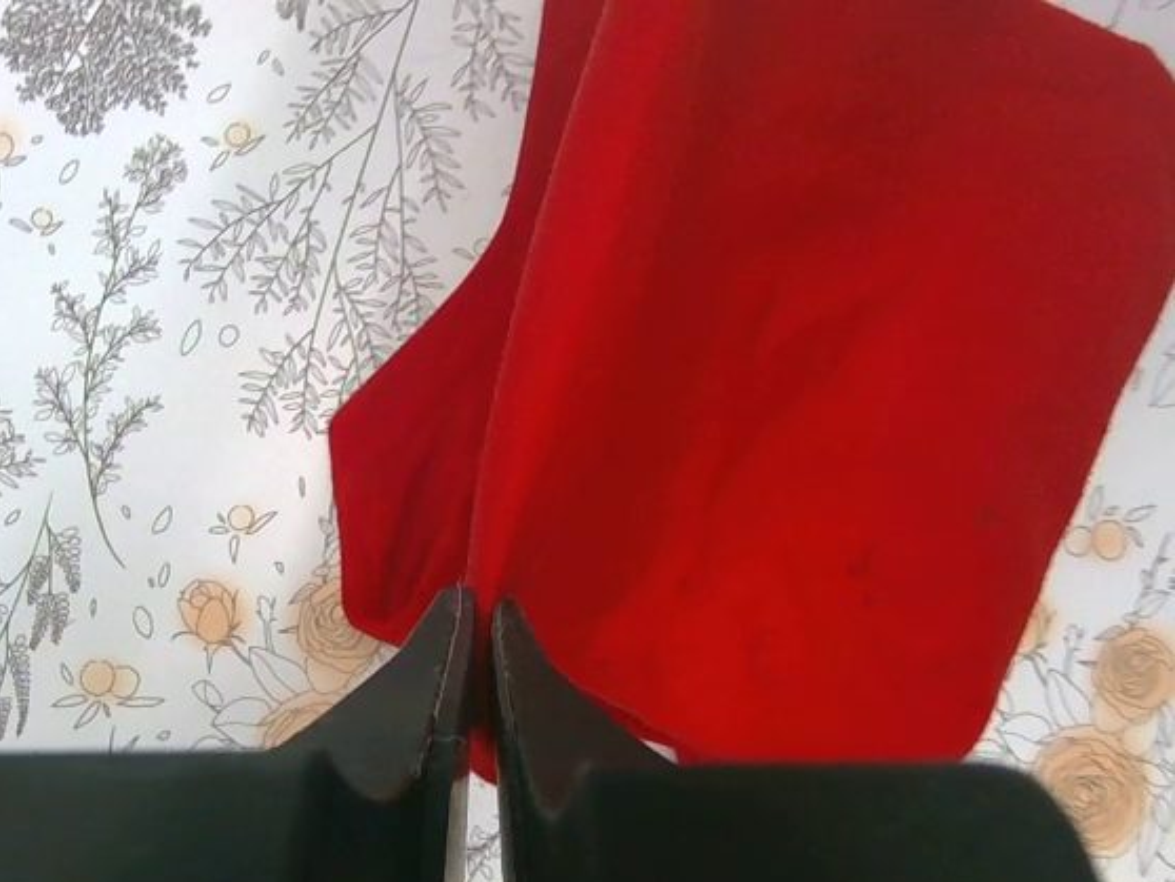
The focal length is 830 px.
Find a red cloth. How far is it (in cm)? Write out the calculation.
Pixel: (757, 405)
Opposite edges: (501, 230), (1083, 477)
Size in pixels = √((1083 - 501)² + (477 - 230)²) = 632 px
True size ≈ 19.3 cm
Distance = focal length × true size / size in pixels = 830 × 19.3 / 632 = 25.3 cm
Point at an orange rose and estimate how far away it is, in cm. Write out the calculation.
Pixel: (1093, 777)
Opposite edges: (1062, 734), (1135, 835)
Size in pixels = √((1135 - 1062)² + (835 - 734)²) = 125 px
True size ≈ 3.9 cm
Distance = focal length × true size / size in pixels = 830 × 3.9 / 125 = 25.9 cm
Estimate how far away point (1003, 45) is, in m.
0.232
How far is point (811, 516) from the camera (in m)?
0.240
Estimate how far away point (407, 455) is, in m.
0.247
